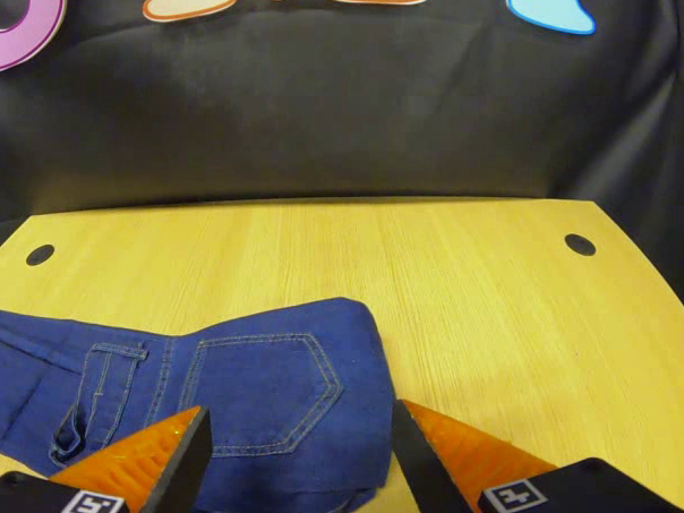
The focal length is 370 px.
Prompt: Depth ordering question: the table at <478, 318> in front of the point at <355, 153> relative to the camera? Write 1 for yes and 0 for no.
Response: 1

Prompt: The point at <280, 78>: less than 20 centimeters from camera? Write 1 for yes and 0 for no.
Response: 0

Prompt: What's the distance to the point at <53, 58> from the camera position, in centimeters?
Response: Maybe 30.3 centimeters.

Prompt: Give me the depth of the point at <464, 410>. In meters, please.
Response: Approximately 0.272 meters.

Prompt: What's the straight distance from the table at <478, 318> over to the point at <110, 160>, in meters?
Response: My estimate is 0.529 meters.

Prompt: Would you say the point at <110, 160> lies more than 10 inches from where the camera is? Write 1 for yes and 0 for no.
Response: 1

